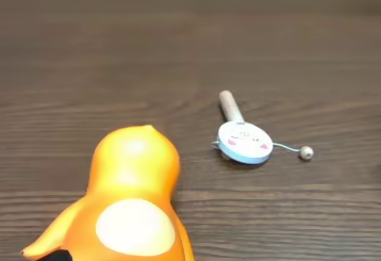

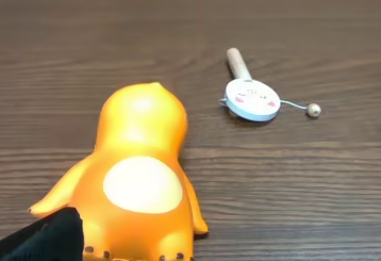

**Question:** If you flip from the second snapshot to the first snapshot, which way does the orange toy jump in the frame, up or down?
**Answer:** down

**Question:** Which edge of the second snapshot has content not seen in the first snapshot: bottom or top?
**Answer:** bottom

